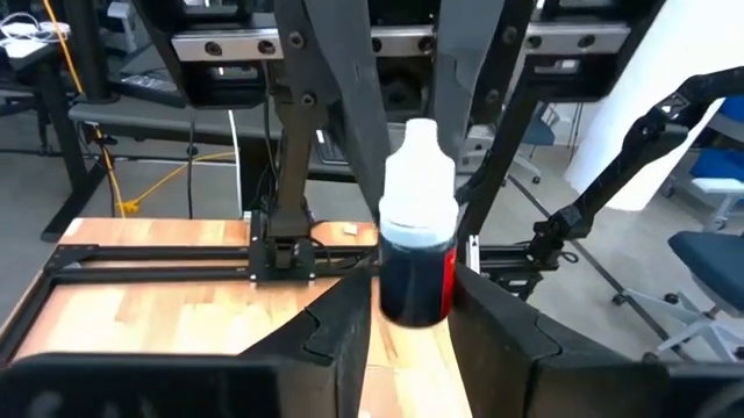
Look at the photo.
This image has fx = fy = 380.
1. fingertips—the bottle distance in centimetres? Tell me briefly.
Roughly 2.9 cm.
